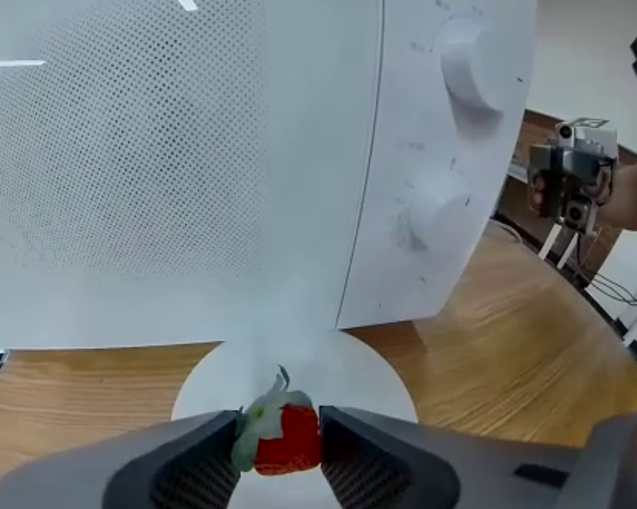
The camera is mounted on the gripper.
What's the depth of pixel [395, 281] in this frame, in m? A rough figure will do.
0.15 metres

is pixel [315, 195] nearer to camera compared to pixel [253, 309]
yes

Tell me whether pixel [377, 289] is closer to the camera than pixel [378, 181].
no

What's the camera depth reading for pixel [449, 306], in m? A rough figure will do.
0.24 metres

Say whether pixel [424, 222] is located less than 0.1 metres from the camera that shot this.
no

